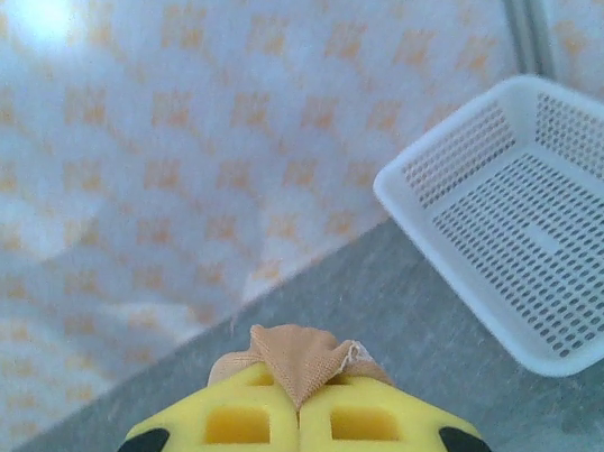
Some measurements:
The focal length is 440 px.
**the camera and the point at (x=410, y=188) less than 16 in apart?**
No.

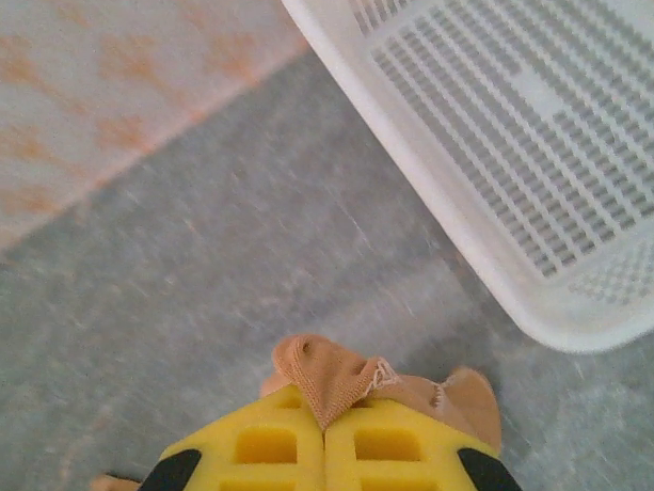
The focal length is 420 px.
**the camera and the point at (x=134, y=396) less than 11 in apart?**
No.

